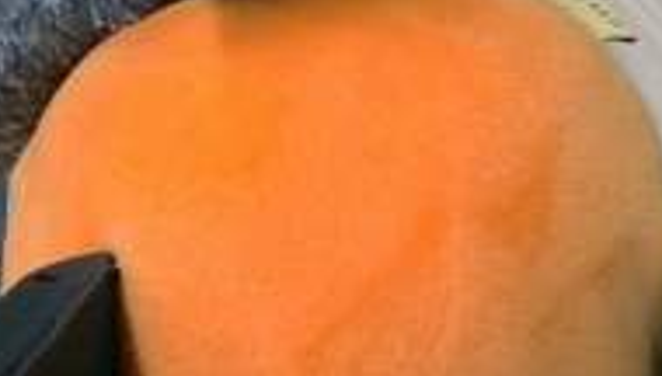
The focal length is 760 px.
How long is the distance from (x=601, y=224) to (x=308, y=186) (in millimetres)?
35

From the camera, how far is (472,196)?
8.7 cm

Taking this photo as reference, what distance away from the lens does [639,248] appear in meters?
0.092

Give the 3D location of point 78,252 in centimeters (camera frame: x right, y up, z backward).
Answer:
(-3.1, -0.8, -9.3)

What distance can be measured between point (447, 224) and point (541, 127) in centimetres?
1.8

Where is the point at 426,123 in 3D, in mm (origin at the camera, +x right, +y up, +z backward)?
(11, 7, -90)

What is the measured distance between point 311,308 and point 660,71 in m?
0.197

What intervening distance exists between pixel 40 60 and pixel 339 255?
7.7cm

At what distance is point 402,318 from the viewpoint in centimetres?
8.1

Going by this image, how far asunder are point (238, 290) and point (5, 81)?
7.6cm

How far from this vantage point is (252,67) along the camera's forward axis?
0.313 ft

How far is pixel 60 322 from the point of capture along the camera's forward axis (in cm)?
7.5

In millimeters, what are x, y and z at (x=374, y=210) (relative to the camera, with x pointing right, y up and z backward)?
(5, -3, -86)

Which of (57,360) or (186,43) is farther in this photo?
(186,43)

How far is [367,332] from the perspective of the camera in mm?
81

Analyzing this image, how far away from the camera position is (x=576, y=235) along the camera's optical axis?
88 mm

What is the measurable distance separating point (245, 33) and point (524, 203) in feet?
0.135

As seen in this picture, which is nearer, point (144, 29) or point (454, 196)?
point (454, 196)

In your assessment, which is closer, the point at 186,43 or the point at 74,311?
the point at 74,311

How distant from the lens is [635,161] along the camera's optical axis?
96 millimetres

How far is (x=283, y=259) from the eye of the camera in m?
0.084
